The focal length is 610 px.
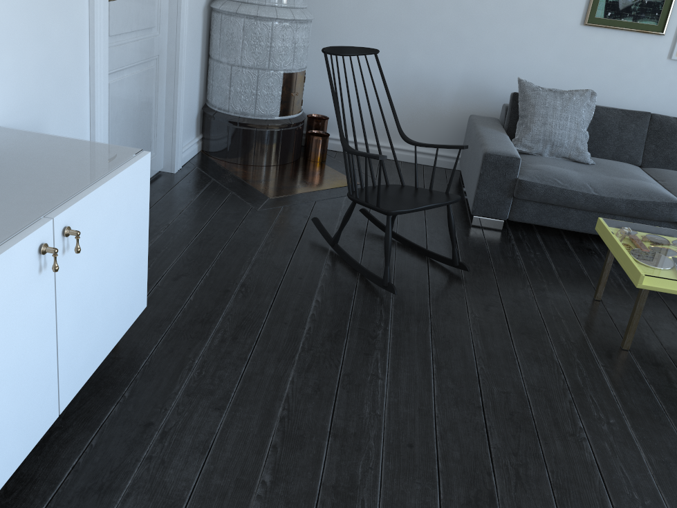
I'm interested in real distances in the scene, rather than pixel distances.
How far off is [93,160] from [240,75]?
6.57 metres

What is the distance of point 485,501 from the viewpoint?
6.18ft

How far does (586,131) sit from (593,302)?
4.75ft

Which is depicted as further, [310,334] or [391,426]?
[310,334]

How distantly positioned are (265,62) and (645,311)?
8.78ft

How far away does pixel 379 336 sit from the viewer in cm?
256

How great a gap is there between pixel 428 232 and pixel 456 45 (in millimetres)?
1646

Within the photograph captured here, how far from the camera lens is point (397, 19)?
4.34 metres

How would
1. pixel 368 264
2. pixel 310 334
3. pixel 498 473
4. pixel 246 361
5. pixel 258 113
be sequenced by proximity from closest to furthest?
1. pixel 498 473
2. pixel 246 361
3. pixel 310 334
4. pixel 368 264
5. pixel 258 113

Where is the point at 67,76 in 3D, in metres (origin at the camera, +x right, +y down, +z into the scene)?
(-1.13, -0.73, 2.45)

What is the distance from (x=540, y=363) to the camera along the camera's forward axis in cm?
255

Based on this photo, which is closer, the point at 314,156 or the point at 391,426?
the point at 391,426

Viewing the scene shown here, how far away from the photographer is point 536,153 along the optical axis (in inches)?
156

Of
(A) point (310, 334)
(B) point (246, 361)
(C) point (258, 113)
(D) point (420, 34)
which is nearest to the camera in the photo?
(B) point (246, 361)

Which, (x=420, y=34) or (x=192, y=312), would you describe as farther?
(x=420, y=34)

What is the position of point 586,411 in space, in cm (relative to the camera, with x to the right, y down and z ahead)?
(90, 57, 231)

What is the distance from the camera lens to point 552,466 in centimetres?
204

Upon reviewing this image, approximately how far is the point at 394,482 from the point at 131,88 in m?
2.39

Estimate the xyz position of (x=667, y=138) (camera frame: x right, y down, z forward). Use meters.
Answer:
(2.24, -0.78, 4.10)

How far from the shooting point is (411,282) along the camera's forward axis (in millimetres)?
3021

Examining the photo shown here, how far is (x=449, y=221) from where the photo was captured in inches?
121

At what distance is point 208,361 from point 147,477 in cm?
54

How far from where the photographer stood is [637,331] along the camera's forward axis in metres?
2.87
